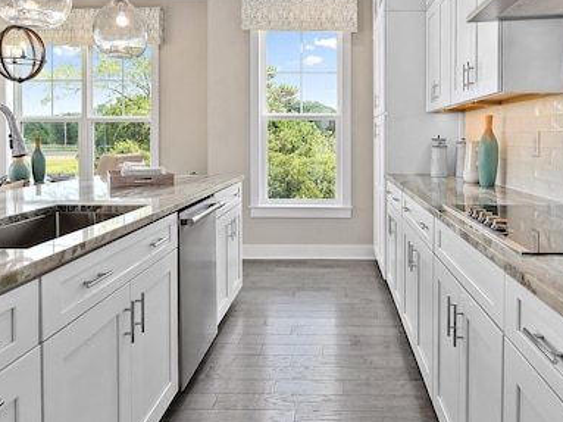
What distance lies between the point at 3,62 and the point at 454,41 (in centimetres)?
428

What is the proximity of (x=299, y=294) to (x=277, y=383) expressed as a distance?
1575 mm

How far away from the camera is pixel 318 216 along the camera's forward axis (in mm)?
5591

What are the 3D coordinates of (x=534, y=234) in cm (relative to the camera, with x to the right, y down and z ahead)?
(70, 7, 146)

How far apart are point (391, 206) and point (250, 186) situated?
214 centimetres

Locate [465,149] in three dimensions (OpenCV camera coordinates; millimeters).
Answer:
(1214, -407, 3459)

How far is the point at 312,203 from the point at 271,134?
0.85 meters

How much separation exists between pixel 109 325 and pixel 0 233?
1.86 ft

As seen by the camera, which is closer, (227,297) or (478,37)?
(478,37)

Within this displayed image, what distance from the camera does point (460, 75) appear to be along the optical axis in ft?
9.82

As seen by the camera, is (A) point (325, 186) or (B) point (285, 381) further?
(A) point (325, 186)

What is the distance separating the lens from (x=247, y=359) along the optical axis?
9.85 feet

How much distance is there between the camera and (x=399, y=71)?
4167 mm

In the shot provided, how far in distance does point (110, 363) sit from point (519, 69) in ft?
6.53

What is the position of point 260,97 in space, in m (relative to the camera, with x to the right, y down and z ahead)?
(-0.21, -1.18, 5.58)

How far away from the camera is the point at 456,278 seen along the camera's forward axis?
1.77 metres

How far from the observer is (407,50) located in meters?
4.14

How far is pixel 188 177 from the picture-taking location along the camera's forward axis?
3916mm

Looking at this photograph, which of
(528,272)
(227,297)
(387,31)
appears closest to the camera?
(528,272)

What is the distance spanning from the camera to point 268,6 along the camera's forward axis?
211 inches

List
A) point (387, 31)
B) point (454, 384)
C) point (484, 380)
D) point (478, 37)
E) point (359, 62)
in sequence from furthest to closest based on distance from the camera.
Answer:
point (359, 62) → point (387, 31) → point (478, 37) → point (454, 384) → point (484, 380)

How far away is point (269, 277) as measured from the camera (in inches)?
191
